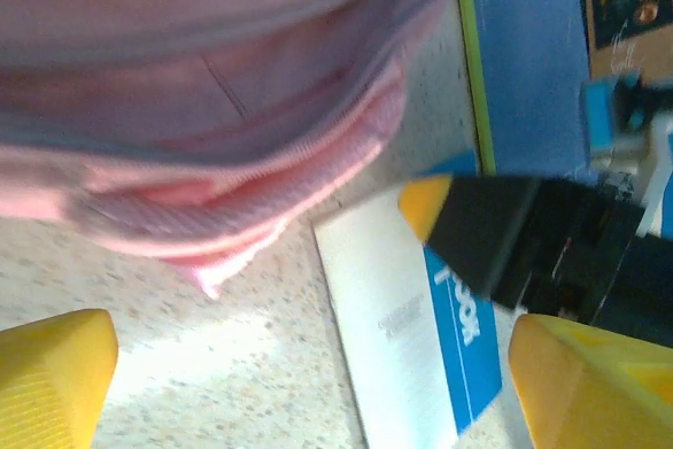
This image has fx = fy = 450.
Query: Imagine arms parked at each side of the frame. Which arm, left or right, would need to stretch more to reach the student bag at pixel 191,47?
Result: right
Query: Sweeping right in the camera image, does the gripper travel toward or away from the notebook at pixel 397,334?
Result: toward
